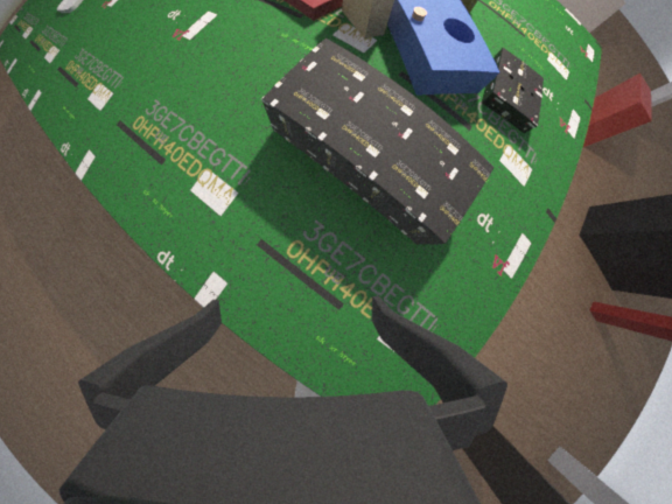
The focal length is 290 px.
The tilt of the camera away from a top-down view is 4°.
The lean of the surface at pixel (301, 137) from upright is 0°.
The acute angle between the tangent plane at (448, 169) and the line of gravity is 90°.
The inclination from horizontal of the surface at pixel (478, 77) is 89°.
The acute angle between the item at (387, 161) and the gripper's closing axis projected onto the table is 41°.
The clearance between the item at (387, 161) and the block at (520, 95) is 5.5 inches.
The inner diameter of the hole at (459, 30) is 2.0 inches.
